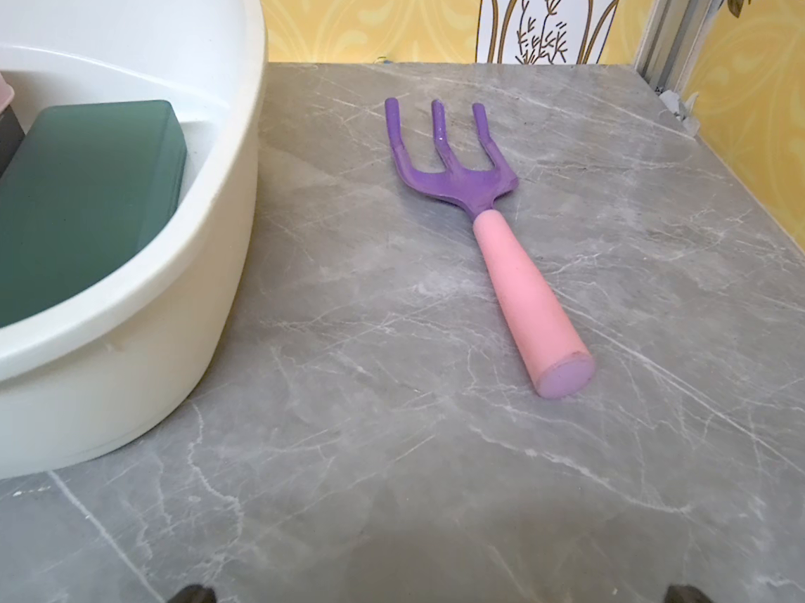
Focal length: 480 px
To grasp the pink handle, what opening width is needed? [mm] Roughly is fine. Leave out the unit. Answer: 23
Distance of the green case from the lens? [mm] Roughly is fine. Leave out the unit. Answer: 217
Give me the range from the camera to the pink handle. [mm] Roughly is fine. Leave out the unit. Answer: 191
